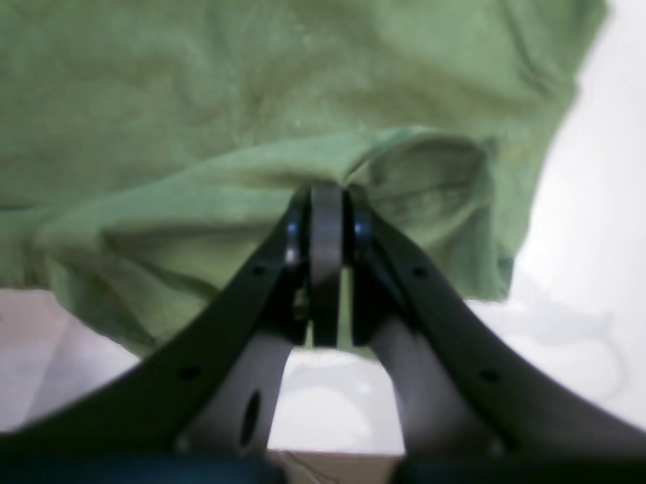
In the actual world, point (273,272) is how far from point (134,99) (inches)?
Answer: Measured point to point, point (273,272) and point (134,99) are 4.3 inches apart.
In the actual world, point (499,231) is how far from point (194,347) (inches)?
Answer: Measured point to point, point (499,231) and point (194,347) are 4.7 inches apart.
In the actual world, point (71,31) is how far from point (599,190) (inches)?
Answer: Measured point to point, point (71,31) and point (599,190) are 8.6 inches apart.
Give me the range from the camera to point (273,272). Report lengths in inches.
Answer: By my estimate, point (273,272) is 3.3 inches from the camera.
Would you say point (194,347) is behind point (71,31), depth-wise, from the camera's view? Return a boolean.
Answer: false
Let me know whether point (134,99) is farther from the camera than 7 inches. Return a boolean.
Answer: false
